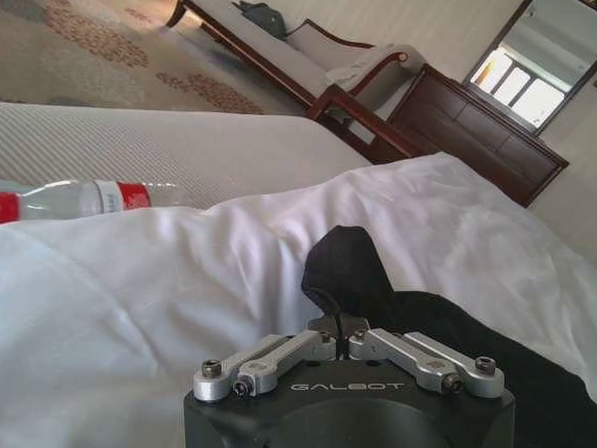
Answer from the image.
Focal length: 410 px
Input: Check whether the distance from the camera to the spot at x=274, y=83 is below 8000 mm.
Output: yep
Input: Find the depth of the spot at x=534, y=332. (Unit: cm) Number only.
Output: 50.7
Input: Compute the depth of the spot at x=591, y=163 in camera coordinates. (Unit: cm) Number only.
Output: 290.2
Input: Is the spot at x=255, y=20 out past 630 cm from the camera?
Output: nope
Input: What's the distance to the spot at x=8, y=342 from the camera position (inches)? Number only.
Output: 6.4
